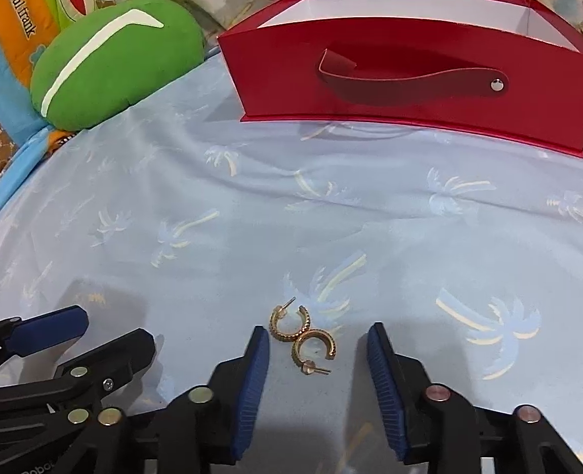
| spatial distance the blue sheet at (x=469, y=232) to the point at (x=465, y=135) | 0.109 m |
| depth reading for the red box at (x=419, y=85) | 0.184 m |
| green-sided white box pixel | No green-sided white box visible |
